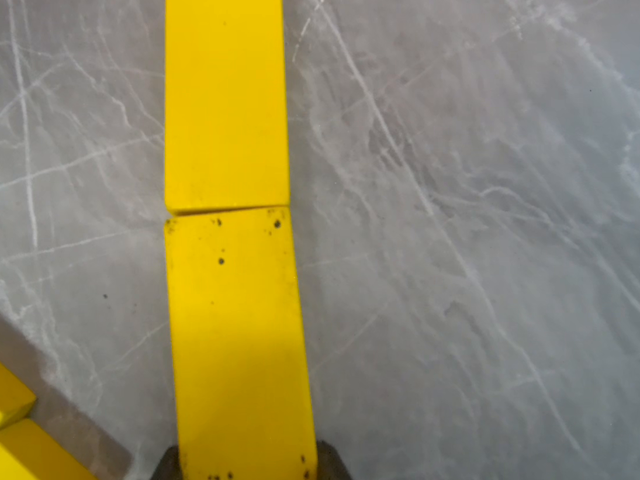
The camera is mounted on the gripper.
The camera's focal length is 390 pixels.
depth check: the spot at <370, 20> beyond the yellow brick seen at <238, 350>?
Yes
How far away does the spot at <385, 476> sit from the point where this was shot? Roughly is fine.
~10 cm
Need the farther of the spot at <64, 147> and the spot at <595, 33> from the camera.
The spot at <595, 33>
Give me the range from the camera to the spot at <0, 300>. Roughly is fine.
~9 cm
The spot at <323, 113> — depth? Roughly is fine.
~11 cm
